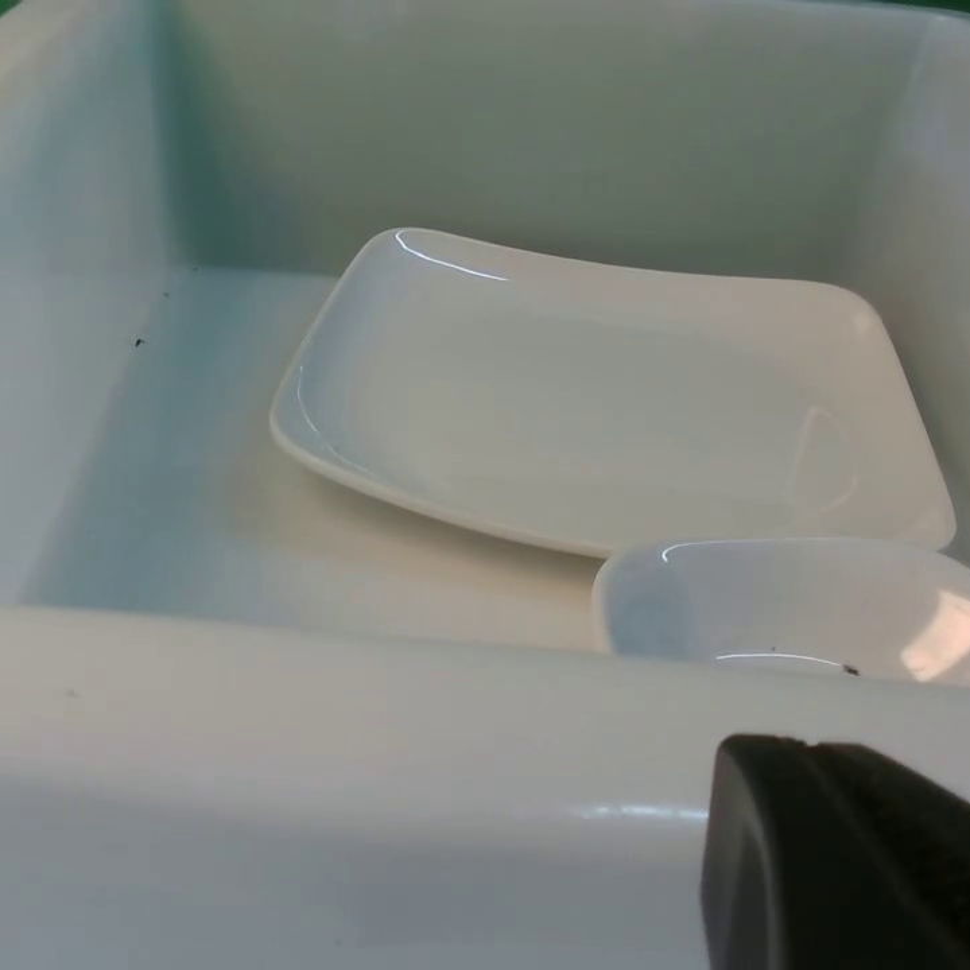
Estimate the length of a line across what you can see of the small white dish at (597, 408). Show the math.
Real span ~ 24.1 cm
Edges: (293, 363), (931, 450)
Span in the image = sqrt((931 - 293)**2 + (450 - 363)**2) = 644 px
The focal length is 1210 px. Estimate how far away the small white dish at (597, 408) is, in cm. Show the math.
Depth = focal length * real span / span in the image = 1210 * 24.1 / 644 = 45.3 cm
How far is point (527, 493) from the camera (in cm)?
43.0
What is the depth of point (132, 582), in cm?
37.4
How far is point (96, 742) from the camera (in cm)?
13.7
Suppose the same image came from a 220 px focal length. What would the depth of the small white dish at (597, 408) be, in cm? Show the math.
Depth = focal length * real span / span in the image = 220 * 24.1 / 644 = 8.2 cm
